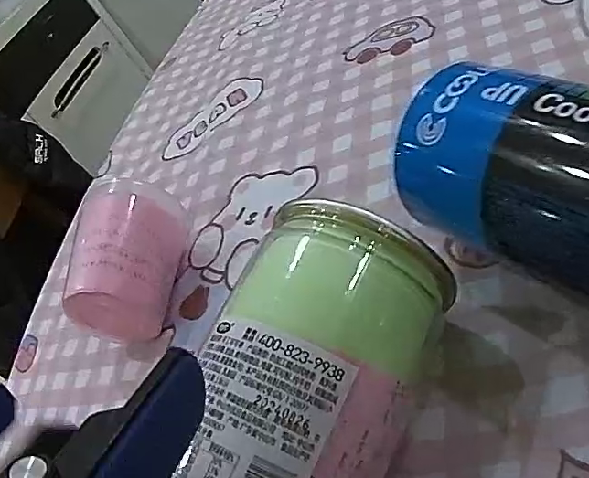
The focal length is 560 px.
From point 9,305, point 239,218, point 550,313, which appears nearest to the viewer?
point 550,313

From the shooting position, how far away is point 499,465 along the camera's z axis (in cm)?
15.5

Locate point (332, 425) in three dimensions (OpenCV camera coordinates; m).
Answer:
(0.008, 0.048, 0.139)

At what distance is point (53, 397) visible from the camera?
0.321m

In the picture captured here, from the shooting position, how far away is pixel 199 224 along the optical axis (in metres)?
0.341

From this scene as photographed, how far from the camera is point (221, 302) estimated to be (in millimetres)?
283

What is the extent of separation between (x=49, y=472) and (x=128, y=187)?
239 millimetres

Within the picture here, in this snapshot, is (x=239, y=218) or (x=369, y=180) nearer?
(x=369, y=180)

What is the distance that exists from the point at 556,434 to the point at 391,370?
5.6 centimetres

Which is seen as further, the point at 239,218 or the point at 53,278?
the point at 53,278

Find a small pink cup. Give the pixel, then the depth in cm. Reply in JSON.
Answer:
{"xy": [124, 260], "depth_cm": 27.5}

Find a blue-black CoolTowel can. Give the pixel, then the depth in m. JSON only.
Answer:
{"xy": [577, 200], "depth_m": 0.128}

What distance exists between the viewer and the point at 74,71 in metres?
1.364

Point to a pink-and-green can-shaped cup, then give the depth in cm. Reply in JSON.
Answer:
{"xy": [294, 424], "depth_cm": 13.7}

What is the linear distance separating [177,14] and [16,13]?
0.463m

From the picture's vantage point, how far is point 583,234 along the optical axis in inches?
5.01

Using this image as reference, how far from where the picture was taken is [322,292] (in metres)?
0.151

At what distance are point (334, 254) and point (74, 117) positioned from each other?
134.9 centimetres

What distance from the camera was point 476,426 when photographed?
168 mm

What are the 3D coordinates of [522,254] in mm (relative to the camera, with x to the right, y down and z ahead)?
(64, 5, 150)
